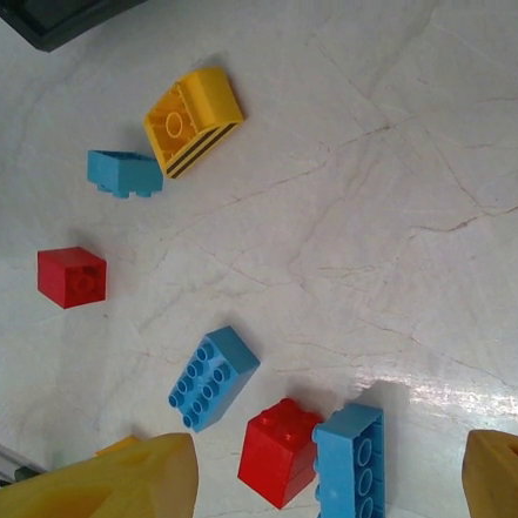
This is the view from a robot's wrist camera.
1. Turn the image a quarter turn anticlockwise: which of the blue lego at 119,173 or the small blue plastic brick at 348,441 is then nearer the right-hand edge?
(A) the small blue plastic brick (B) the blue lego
A
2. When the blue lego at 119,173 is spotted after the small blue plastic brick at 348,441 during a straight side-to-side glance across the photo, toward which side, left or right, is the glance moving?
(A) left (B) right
A
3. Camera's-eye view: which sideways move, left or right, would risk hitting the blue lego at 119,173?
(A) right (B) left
B
